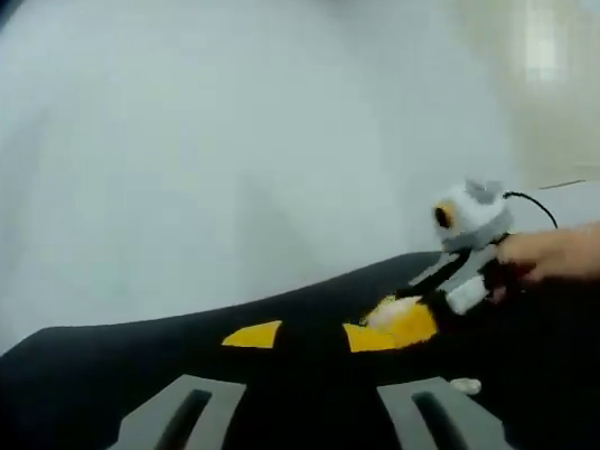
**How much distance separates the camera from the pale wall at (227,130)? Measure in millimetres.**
568 millimetres

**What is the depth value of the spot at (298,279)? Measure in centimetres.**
63.9 centimetres

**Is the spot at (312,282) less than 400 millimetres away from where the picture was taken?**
No

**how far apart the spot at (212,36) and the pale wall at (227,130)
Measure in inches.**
14.5 inches

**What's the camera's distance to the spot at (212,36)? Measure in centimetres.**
54.2 centimetres

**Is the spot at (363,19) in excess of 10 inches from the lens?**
Yes

